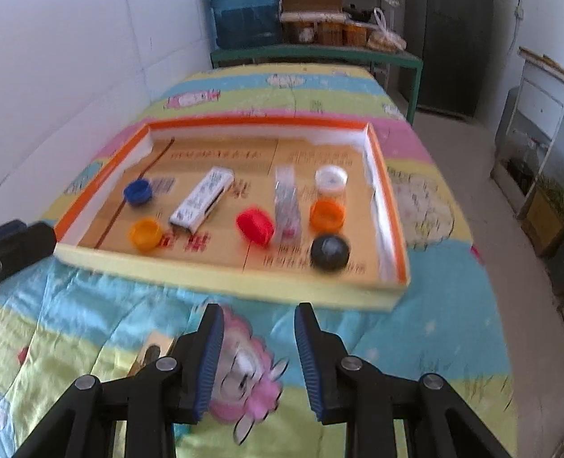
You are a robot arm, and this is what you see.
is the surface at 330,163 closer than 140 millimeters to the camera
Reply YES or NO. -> NO
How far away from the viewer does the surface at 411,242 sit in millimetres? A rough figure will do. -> roughly 222 millimeters
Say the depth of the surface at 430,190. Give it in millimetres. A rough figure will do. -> roughly 271 millimeters
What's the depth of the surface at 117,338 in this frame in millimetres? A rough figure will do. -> roughly 163 millimeters
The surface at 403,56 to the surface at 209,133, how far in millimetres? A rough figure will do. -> roughly 924 millimeters
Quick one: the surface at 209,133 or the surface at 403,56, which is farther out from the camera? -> the surface at 403,56
